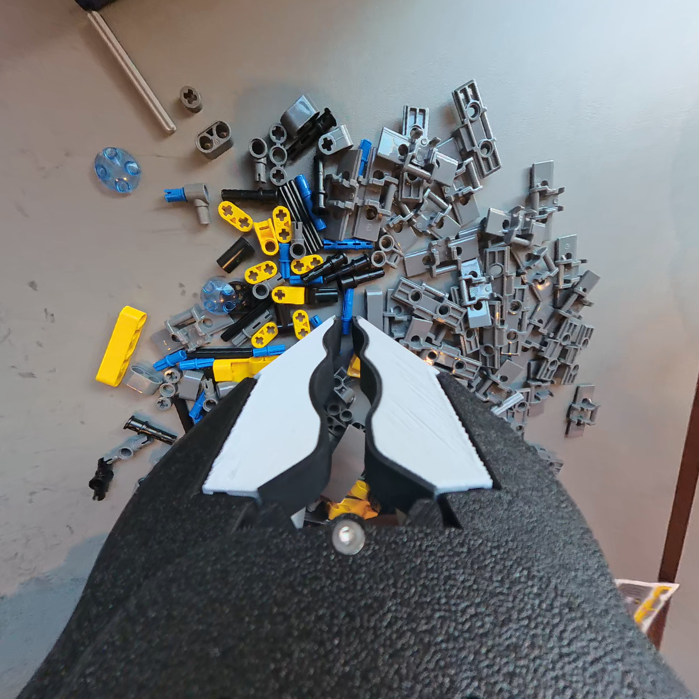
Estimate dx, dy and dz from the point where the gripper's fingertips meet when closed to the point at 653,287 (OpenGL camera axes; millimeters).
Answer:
(186, 24, -26)

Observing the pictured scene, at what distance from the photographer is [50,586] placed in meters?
0.170

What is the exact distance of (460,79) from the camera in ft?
0.433

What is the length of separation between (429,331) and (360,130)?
0.322 ft

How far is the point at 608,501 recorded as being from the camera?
22.7 centimetres

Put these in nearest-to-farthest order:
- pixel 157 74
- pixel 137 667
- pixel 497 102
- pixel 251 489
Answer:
pixel 137 667 → pixel 251 489 → pixel 157 74 → pixel 497 102

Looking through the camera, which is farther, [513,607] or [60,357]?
[60,357]

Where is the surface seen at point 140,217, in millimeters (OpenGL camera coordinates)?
(-91, 57, -127)

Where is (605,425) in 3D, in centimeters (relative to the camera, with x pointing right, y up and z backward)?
(17.9, -5.3, -20.5)

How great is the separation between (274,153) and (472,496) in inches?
5.72

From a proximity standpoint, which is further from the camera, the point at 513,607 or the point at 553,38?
the point at 553,38

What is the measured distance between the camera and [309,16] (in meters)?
0.117

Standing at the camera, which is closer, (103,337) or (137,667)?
(137,667)

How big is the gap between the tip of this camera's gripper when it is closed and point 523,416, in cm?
12.7

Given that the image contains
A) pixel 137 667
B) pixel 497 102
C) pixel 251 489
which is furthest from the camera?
pixel 497 102

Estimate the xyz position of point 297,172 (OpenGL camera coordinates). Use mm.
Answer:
(-23, 80, -132)

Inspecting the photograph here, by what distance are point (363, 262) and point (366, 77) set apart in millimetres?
76

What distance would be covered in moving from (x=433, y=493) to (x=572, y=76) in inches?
7.76

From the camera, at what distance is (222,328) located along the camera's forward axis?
0.144 m

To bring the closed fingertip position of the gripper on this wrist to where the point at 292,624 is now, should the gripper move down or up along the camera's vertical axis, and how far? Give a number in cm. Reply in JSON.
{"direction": "down", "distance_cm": 5.3}

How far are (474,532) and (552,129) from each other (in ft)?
0.605

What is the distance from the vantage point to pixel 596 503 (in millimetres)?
226

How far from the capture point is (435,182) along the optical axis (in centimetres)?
14.0

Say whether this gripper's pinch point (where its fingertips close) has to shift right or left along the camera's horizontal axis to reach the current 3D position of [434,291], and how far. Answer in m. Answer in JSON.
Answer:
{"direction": "right", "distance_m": 0.044}

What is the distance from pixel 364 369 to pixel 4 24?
0.176 m

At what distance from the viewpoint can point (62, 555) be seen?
0.166 meters

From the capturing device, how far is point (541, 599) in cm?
4.5
